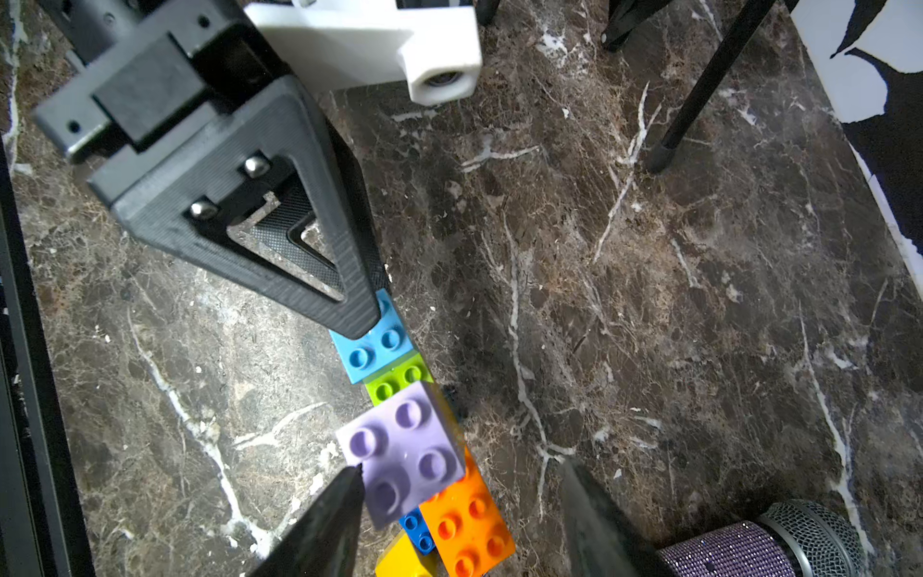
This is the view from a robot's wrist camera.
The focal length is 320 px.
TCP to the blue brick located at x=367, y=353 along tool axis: 5.3 centimetres.
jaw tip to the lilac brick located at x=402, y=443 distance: 2.4 centimetres.
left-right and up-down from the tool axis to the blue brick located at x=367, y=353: Left: 4.0 centimetres and up: 0.4 centimetres.
